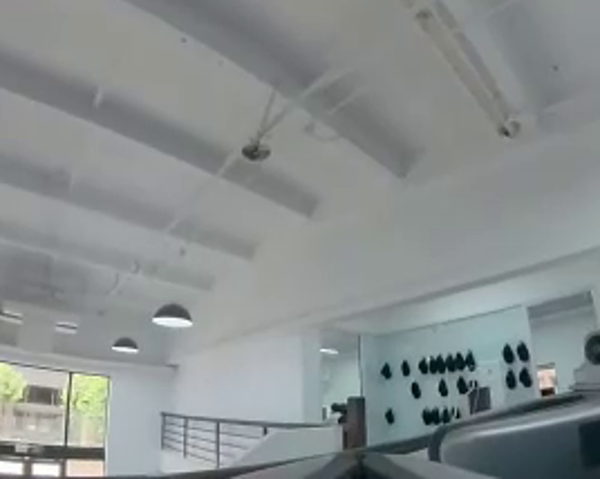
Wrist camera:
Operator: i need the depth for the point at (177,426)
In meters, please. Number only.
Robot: 6.385
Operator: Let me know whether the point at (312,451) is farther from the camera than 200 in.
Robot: No.
